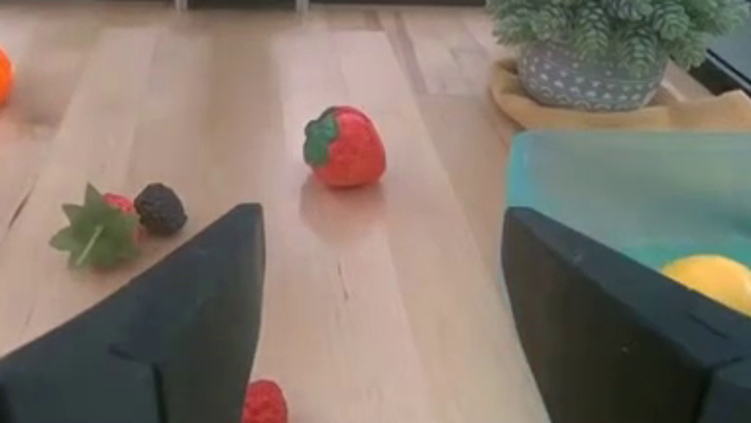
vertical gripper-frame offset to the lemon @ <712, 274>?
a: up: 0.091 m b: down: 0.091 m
b

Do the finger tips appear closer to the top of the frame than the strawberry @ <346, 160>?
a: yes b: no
b

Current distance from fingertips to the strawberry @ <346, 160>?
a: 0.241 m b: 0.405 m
a

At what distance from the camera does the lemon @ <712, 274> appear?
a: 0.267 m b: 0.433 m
a

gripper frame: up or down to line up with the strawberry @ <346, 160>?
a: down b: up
a

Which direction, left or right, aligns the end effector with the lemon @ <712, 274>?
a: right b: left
a

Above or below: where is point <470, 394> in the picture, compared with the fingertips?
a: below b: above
a

